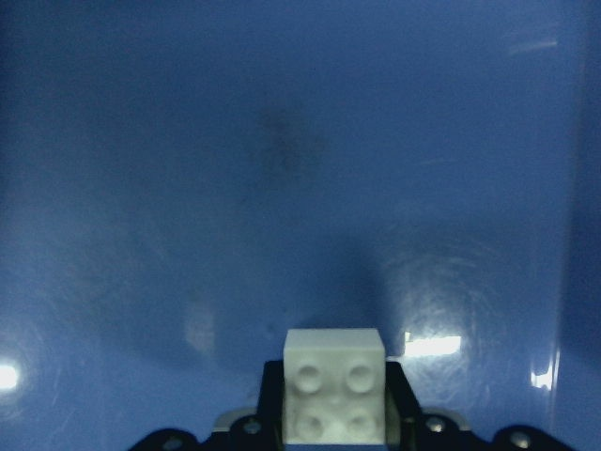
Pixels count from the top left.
I need the distance from the fingertips to the block. Measure in inches. Just the number.
1
